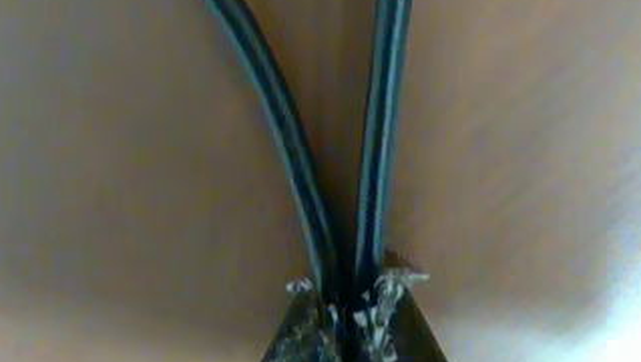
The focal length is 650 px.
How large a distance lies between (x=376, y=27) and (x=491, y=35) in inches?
0.62

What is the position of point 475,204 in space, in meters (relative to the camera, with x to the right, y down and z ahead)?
(0.022, 0.003, 0.095)

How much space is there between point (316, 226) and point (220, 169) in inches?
0.68

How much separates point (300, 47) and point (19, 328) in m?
0.070

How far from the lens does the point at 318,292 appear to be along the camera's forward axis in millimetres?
99

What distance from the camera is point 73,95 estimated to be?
0.331 ft

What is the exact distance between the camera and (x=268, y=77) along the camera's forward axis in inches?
3.58

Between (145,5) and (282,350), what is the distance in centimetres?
5.2

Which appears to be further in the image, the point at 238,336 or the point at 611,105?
the point at 238,336

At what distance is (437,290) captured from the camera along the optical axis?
0.100m

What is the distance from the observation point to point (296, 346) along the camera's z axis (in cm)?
8.0

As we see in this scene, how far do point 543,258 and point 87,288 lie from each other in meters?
0.073

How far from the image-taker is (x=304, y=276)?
0.103 m

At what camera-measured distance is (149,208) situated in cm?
10.4

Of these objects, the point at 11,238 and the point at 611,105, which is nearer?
the point at 611,105

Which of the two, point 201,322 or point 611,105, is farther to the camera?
point 201,322

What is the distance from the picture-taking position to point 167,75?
3.81 inches

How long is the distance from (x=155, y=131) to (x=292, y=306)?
0.109 ft

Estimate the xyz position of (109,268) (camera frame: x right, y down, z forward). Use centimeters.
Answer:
(-3.4, 1.4, 10.9)

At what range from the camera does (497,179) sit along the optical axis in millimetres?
93

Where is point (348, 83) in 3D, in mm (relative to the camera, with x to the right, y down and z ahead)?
(4, -14, 92)
